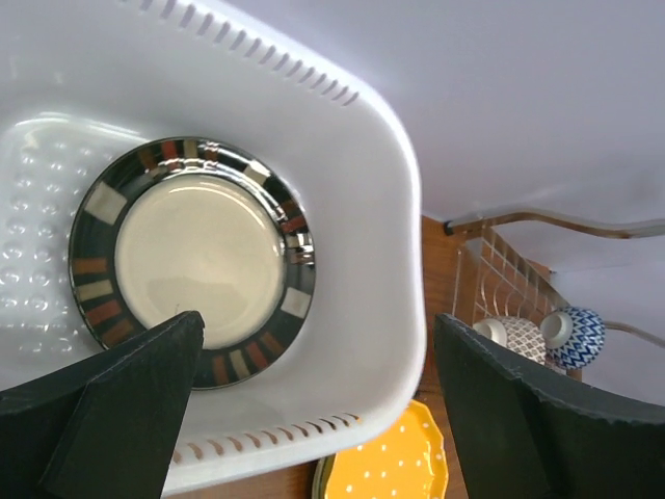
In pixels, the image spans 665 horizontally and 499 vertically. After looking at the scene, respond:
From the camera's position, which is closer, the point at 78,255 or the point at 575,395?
the point at 575,395

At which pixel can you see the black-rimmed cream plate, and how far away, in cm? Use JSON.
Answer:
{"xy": [192, 262], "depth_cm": 36.8}

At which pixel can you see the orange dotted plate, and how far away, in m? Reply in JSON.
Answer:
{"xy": [400, 463], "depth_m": 0.479}

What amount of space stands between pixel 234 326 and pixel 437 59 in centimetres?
28.9

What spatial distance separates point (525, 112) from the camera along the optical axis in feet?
1.238

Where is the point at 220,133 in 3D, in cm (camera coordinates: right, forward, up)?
(-11.1, 37.7, 11.1)

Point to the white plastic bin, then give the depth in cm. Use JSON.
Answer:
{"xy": [364, 208], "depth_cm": 40.7}

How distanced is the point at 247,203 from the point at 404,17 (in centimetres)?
22.3

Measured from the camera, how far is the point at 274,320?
0.400 meters

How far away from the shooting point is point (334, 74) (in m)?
0.319

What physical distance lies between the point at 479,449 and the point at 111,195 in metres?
0.319

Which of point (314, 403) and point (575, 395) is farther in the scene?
point (314, 403)

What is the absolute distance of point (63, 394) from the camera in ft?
0.246

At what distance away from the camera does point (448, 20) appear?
0.279 m

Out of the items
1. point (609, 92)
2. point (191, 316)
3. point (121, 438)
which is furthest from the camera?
point (609, 92)

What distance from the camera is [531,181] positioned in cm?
51.9

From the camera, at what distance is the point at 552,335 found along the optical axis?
27.38 inches

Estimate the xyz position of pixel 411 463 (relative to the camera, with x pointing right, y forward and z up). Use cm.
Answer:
(8.9, 49.0, -25.6)

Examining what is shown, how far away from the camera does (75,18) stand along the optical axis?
9.13 inches

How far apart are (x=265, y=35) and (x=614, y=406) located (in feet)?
0.964
